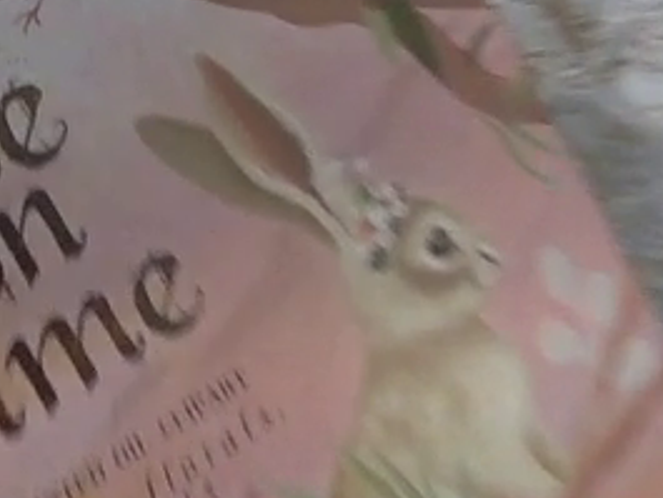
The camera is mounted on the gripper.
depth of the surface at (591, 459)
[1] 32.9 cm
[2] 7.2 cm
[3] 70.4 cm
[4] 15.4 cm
4

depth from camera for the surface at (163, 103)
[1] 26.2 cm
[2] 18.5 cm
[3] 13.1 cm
3

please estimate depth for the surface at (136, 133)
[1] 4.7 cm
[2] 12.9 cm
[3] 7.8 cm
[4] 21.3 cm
2

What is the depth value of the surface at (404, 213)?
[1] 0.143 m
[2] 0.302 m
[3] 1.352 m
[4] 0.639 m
1

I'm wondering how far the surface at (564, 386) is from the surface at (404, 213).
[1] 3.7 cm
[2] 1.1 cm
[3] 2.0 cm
1

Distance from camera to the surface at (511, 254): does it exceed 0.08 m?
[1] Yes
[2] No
1

